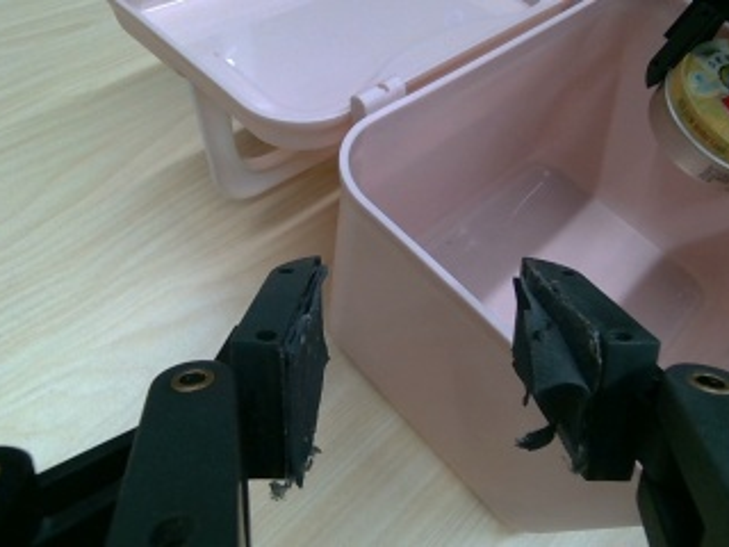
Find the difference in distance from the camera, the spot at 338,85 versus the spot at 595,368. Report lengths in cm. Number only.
14.9

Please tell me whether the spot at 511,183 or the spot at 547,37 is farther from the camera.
spot at 511,183

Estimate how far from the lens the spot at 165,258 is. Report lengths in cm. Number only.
27.2

